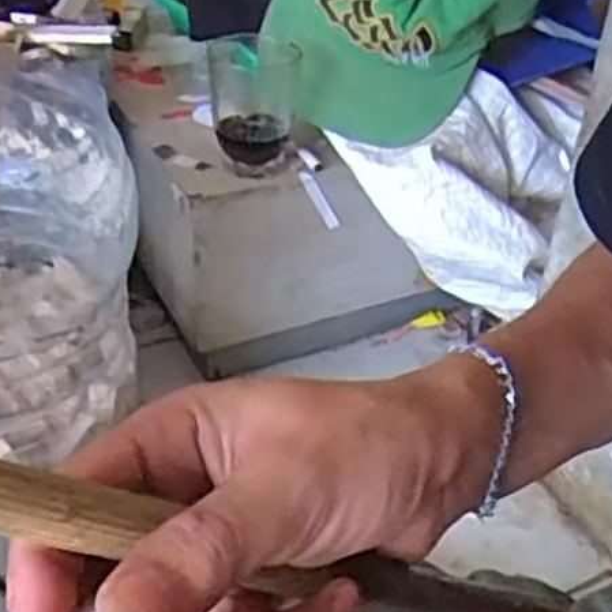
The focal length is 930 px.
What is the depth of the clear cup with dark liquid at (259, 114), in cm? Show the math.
Edge pixels: (254, 35), (254, 176)
Actual size: about 11.3 cm
Apparent size = 176 - 35 = 141 px
Distance = focal length * actual size / apparent size = 930 * 11.3 / 141 = 74.5 cm
